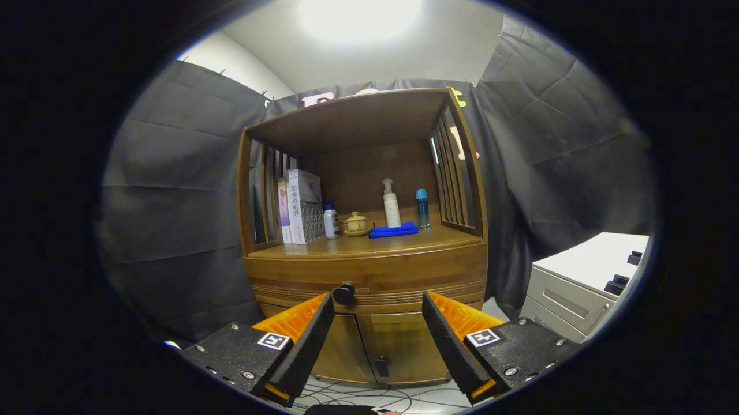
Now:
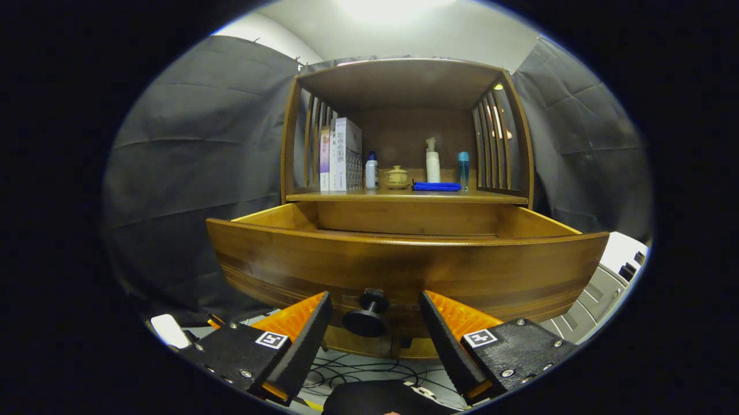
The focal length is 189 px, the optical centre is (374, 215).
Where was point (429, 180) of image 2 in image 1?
[389, 223]
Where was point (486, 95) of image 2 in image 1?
[438, 122]
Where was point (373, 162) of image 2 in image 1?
[330, 212]
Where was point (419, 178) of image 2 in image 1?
[380, 221]
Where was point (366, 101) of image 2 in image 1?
[319, 146]
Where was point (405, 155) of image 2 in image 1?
[365, 197]
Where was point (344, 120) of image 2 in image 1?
[296, 171]
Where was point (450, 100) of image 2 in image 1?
[403, 133]
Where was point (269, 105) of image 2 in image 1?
[237, 148]
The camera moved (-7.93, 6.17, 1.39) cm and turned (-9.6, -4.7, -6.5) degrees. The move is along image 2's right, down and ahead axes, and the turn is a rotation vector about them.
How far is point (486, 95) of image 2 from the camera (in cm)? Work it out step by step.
In image 1: (438, 122)
Lens distortion: too large to triangulate
Depth by eye: about 38.0 cm
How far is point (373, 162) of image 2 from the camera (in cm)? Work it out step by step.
In image 1: (330, 212)
Lens distortion: too large to triangulate
Depth by eye: about 56.7 cm
